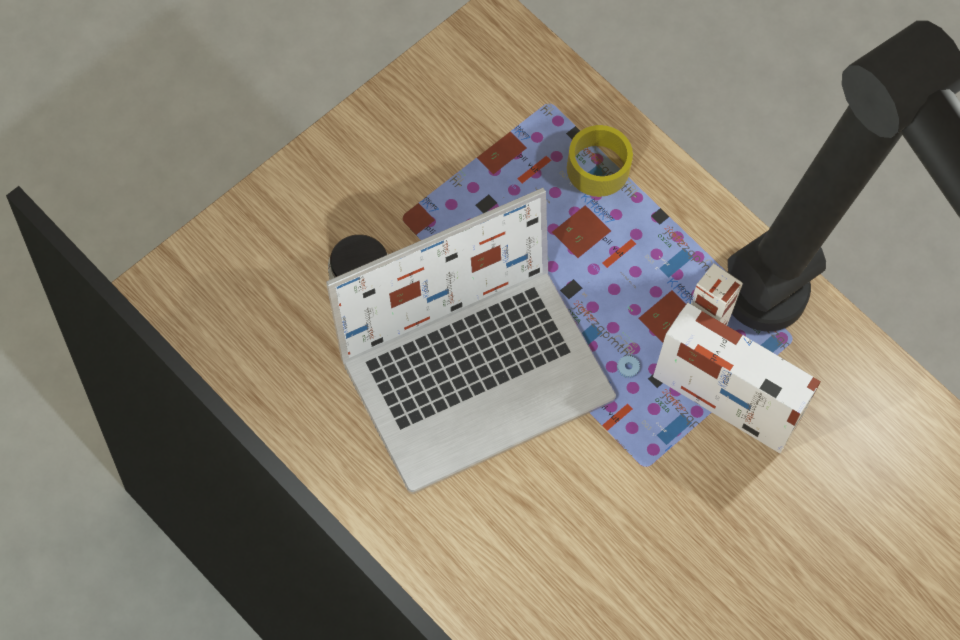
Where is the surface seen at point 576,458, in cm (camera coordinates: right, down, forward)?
(13.2, 18.9, 267.4)

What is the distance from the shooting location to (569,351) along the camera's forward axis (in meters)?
2.722

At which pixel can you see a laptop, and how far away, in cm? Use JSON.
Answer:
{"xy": [465, 344], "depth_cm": 272.2}

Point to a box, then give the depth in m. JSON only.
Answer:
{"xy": [734, 377], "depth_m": 2.573}

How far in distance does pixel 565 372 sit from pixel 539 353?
4.5cm

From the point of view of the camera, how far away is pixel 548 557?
102.97 inches

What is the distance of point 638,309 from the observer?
2766 millimetres

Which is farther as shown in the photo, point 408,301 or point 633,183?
point 633,183

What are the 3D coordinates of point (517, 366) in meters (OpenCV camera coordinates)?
(0.052, 0.064, 2.711)

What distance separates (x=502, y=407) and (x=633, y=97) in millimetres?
1240

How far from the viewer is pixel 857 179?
2324 millimetres

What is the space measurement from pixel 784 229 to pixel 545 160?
459mm

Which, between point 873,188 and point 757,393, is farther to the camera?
point 873,188

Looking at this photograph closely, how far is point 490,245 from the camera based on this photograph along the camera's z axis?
264.6 cm

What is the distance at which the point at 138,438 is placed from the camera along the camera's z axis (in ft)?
9.456

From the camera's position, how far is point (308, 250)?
2.787 m

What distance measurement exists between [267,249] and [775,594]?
0.855 m

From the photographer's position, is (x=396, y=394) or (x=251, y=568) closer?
(x=396, y=394)

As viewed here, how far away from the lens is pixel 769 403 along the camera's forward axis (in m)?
2.575
